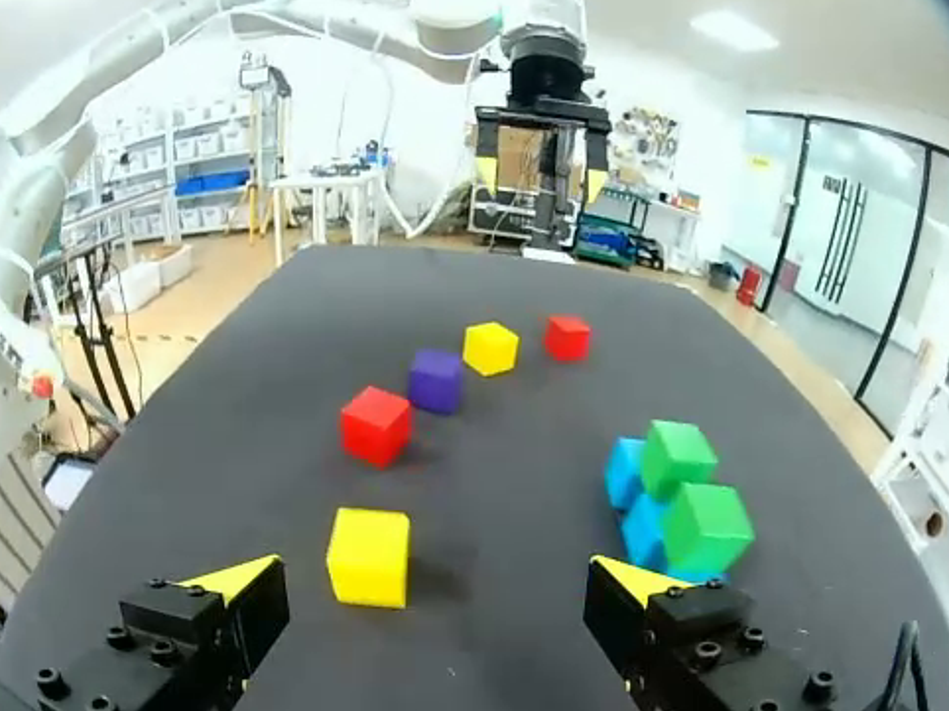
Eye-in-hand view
Question: From the camera's view, does the red cube seen at <375, 422> sit to the right or to the left of the small green cube seen at <678, 455>?
Answer: Left

Question: How should the yellow cube seen at <367, 560> be displaced, using the camera's left/right, up/down and forward/back directions, so that it sits where the small green cube seen at <678, 455> is?
Answer: 14.0 centimetres to the right / 3.8 centimetres up / 2.2 centimetres forward

Question: If the purple cube seen at <436, 371> had to go to where the yellow cube seen at <367, 560> is, what would the move be in the camera's left/right, up/down and forward/back directions?
Answer: 2.3 centimetres to the left / 8.6 centimetres down / 11.8 centimetres back

Question: To head to the yellow cube seen at <367, 560>, should the red cube seen at <375, 422> move down or up in the image?
Answer: Down

Question: In comparison to the red cube seen at <375, 422>, how is the yellow cube seen at <367, 560> placed relative to the camera: farther or closer?
Answer: Closer

Question: Is the 1.6 centimetres opening of the gripper wide enough for the purple cube seen at <436, 371>? Reply YES or NO.
Answer: NO

